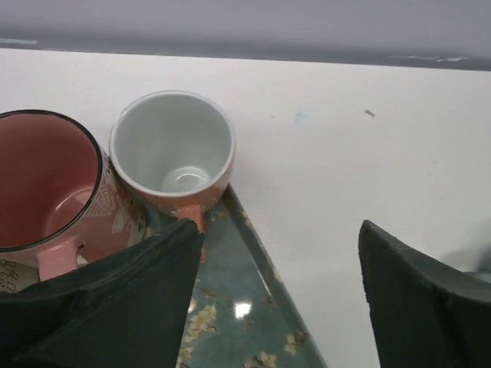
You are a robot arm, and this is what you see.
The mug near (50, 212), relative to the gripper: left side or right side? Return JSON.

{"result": "left"}

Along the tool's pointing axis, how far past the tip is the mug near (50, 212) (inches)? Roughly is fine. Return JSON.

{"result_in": 3}

